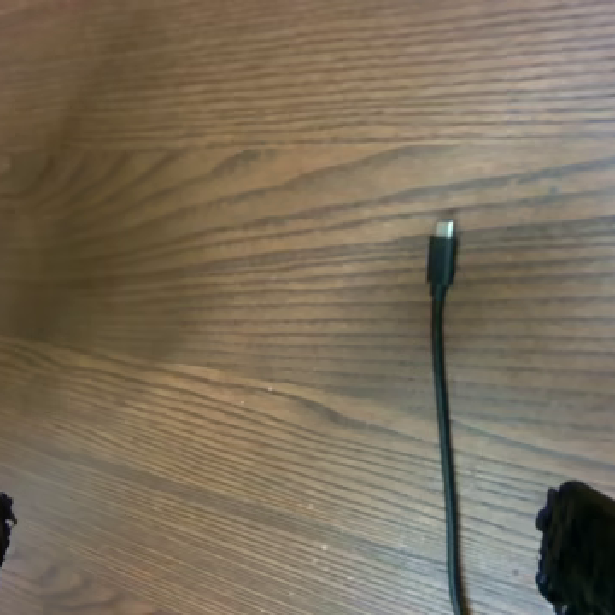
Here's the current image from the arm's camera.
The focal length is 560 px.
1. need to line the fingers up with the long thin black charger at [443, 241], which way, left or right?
Right
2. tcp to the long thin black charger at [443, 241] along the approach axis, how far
15.6 centimetres
